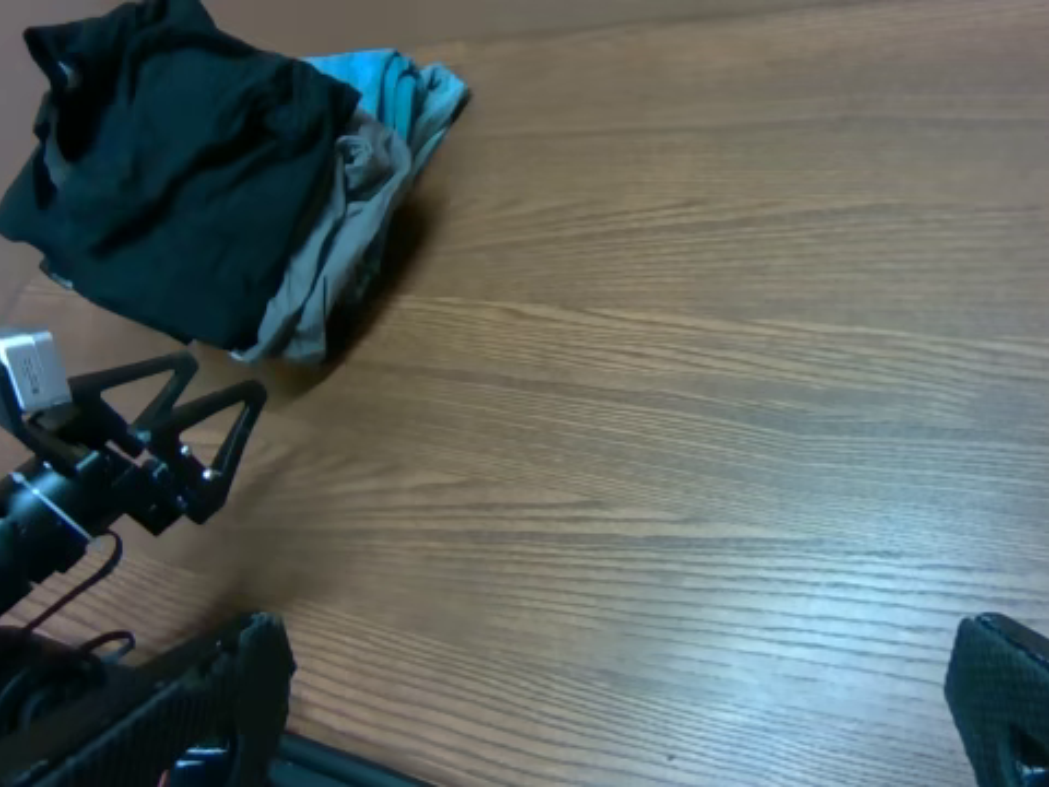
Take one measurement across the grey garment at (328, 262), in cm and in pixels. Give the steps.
True size ~ 22.5 cm
Endpoints: (282, 356), (392, 133)
Size in pixels = sqrt((392 - 282)**2 + (356 - 133)**2) = 249 px
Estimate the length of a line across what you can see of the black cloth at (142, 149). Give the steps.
True size ~ 22.2 cm
Endpoints: (45, 100), (302, 230)
Size in pixels = sqrt((302 - 45)**2 + (230 - 100)**2) = 288 px
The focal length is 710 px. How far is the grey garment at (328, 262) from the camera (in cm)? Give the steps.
Distance from the camera = focal length * true size / size in pixels = 710 * 22.5 / 249 = 64.2 cm
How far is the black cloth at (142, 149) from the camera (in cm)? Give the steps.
Distance from the camera = focal length * true size / size in pixels = 710 * 22.2 / 288 = 54.7 cm
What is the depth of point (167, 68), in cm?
58.3
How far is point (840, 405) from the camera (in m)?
0.500
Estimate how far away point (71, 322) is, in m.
0.824
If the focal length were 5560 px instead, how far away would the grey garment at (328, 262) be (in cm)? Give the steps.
Distance from the camera = focal length * true size / size in pixels = 5560 * 22.5 / 249 = 502.4 cm
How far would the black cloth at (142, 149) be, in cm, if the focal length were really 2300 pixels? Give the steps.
Distance from the camera = focal length * true size / size in pixels = 2300 * 22.2 / 288 = 177.3 cm
